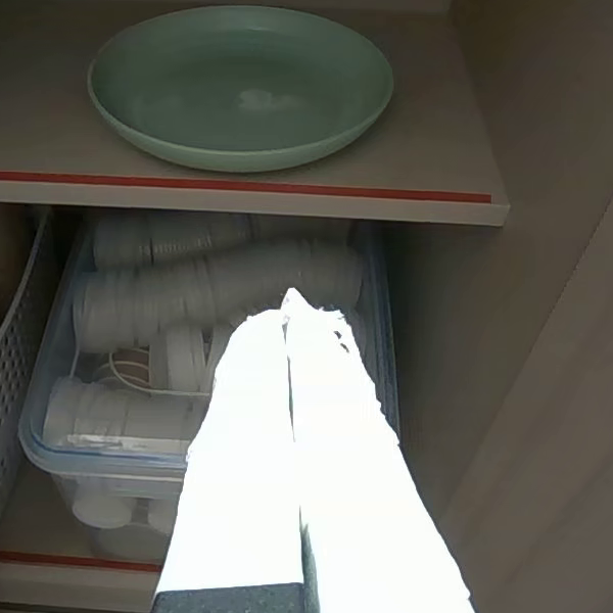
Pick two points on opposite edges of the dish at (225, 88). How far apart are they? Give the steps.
Physical size ≈ 19.8 cm
Endpoints: (89, 84), (391, 93)
Apparent size = √((391 - 89)² + (93 - 84)²) = 302 px
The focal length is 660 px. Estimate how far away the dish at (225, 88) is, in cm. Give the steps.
Depth = focal length · physical size / apparent size = 660 · 19.8 / 302 = 43.3 cm
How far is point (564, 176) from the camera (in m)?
0.314
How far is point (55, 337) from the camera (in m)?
0.589
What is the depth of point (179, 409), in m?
0.548
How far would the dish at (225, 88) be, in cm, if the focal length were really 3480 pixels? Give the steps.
Depth = focal length · physical size / apparent size = 3480 · 19.8 / 302 = 228.2 cm
